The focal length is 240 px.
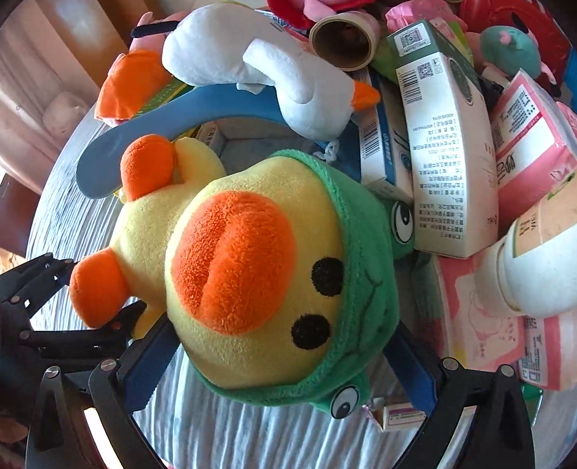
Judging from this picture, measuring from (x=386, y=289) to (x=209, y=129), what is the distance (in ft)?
0.644

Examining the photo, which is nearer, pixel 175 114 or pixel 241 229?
pixel 241 229

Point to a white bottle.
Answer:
(548, 263)

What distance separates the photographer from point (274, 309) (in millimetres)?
69

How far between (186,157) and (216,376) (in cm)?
11.0

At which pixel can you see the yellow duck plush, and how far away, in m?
[246, 267], 0.065 m

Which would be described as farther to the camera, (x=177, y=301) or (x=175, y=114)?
(x=175, y=114)

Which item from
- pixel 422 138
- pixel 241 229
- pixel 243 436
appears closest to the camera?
pixel 241 229

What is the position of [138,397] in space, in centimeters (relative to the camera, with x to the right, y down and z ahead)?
(-5.5, 5.9, 5.8)

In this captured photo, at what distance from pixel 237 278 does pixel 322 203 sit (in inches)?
1.44

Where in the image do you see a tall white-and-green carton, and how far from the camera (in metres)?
[445, 144], 0.088 metres

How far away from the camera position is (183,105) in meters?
0.122

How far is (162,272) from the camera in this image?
0.316 ft

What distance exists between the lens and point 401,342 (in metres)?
0.085

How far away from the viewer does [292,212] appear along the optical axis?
75 millimetres

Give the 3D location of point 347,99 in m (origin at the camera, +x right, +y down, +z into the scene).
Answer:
(0.032, -0.073, 0.109)

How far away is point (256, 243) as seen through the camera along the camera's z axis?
0.066 metres

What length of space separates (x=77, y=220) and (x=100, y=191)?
201mm

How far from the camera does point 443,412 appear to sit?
0.043 m

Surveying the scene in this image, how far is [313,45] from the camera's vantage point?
0.123m
